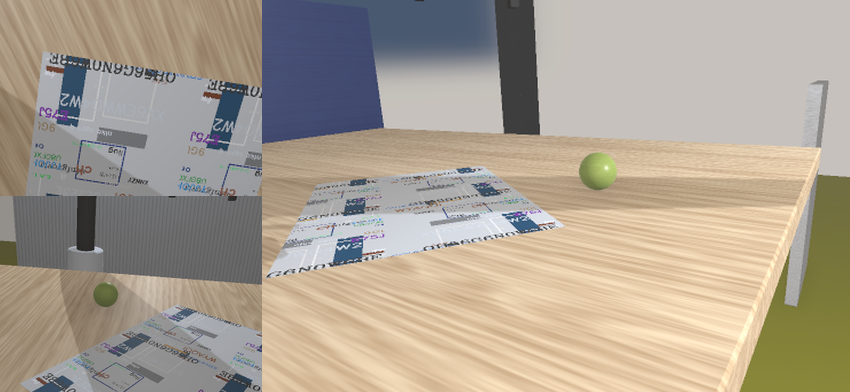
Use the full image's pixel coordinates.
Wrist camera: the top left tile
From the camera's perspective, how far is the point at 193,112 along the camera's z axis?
0.950 ft

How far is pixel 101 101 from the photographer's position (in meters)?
0.278

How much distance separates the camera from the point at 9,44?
262 mm

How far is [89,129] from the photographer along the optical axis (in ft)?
0.920

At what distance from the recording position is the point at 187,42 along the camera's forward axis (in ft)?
0.920

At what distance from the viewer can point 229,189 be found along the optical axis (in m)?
0.305

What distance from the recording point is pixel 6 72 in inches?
10.41

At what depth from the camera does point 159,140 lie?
29.0 centimetres
